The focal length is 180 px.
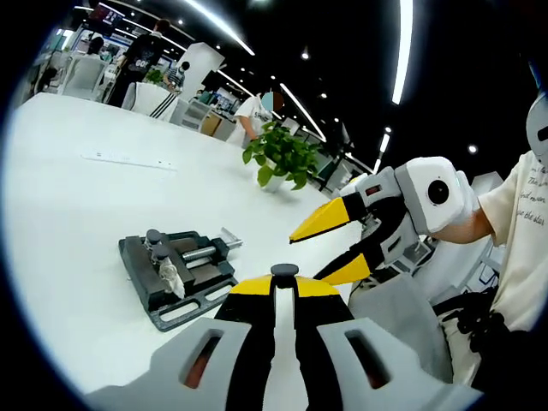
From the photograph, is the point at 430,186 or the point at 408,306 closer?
the point at 430,186

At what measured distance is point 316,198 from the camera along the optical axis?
1.442 metres

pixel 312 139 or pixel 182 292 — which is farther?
pixel 312 139

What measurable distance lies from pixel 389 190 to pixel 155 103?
1.146m

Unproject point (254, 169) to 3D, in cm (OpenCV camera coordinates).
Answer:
(-15.5, -18.1, 108.1)

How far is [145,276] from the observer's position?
134 mm

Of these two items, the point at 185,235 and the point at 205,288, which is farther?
the point at 185,235

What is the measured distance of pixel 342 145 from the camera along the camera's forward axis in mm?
2138

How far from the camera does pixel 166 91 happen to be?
0.781 metres

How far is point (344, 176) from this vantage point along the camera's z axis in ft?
18.240

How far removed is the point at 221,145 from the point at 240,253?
3.270ft

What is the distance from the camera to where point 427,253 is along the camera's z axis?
1657 millimetres

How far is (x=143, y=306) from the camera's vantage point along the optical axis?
13.1 centimetres

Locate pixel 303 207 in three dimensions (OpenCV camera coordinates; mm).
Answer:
(121, 45, 941)

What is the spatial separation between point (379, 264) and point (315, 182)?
82.66 inches

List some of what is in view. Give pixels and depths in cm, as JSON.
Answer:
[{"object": "stopper", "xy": [282, 271], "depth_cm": 11.3}]

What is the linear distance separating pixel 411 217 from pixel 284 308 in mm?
240

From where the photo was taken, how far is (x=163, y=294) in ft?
0.453
